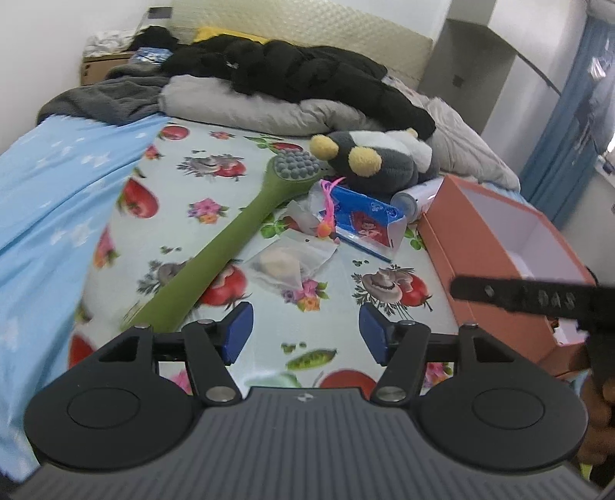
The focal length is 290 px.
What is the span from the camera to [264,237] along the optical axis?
38.7 cm

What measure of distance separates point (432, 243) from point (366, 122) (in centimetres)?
38.6

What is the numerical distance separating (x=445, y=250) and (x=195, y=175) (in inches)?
16.70

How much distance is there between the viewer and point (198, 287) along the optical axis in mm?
276

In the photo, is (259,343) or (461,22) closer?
(259,343)

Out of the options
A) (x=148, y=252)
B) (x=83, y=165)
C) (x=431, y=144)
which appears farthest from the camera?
(x=431, y=144)

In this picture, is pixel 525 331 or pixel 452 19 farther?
pixel 452 19

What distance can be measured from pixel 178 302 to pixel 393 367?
0.233 meters

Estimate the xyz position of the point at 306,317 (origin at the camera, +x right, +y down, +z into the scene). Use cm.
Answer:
(0.0, 8.1, 30.6)

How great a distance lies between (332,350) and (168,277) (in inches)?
7.67

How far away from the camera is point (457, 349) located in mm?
81

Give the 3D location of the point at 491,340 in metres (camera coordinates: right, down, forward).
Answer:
(0.060, 0.032, 0.075)

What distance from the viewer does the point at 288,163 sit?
46.7 centimetres

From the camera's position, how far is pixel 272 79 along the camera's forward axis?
65.8cm

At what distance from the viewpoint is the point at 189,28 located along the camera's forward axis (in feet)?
4.453

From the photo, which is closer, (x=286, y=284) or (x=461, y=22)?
(x=286, y=284)

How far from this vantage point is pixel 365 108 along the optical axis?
2.172ft

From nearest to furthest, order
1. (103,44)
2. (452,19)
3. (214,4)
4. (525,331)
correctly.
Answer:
(525,331)
(103,44)
(214,4)
(452,19)

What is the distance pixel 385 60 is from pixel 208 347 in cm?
216.1

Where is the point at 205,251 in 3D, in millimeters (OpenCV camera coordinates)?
(-113, 10, 305)

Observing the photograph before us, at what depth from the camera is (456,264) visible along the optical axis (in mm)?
382

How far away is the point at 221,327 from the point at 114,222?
0.873 ft

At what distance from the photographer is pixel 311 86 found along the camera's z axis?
676 millimetres
